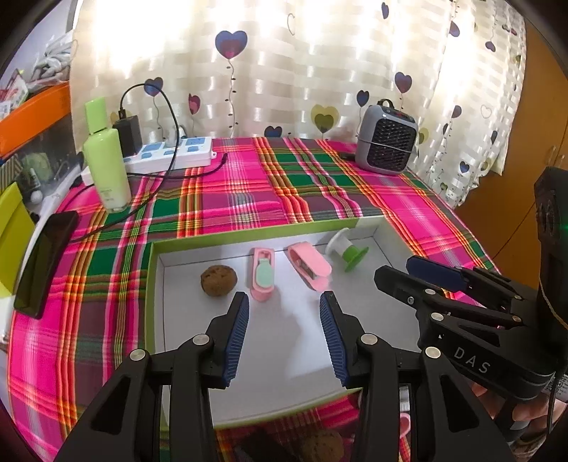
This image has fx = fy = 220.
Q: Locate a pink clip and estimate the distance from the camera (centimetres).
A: (308, 270), 19.5 cm
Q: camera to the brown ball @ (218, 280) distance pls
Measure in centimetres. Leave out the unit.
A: 16.5
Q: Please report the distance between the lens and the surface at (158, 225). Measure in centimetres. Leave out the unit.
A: 22.3
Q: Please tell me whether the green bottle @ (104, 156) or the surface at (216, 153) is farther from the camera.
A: surface at (216, 153)
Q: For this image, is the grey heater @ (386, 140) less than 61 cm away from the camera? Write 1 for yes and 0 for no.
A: 1
